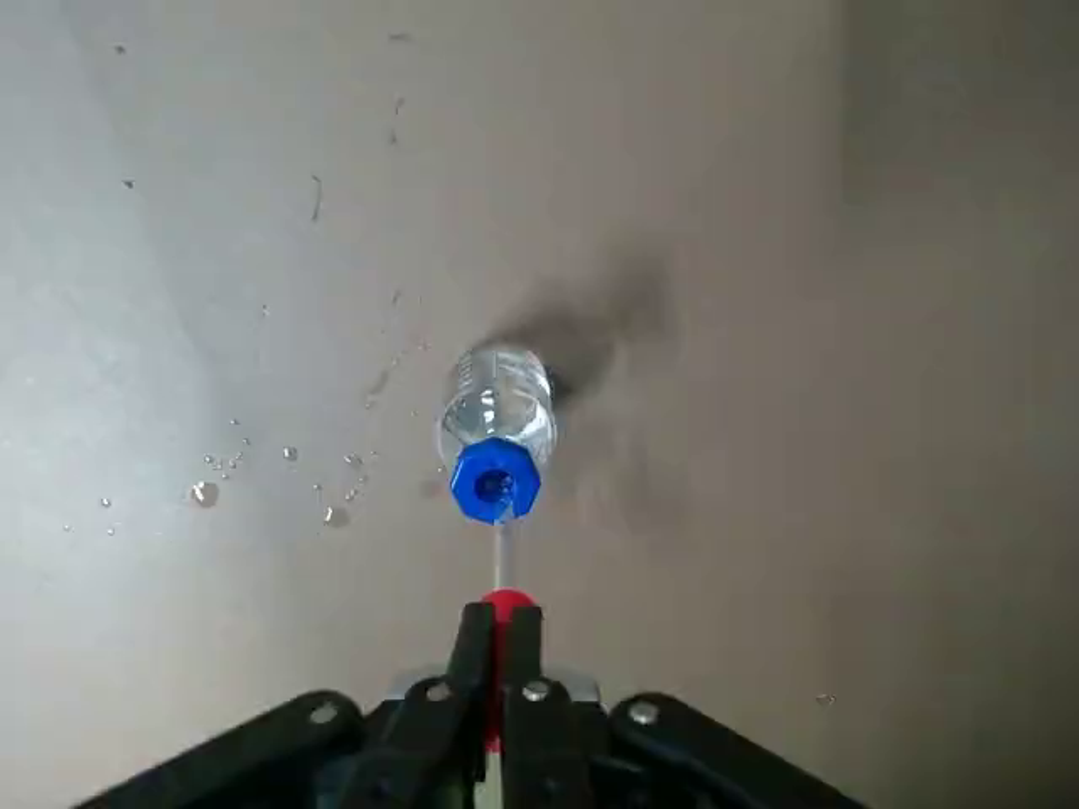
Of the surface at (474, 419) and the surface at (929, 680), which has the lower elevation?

the surface at (929, 680)

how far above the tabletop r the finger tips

roughly 21.2 centimeters

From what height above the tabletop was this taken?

roughly 33.3 centimeters

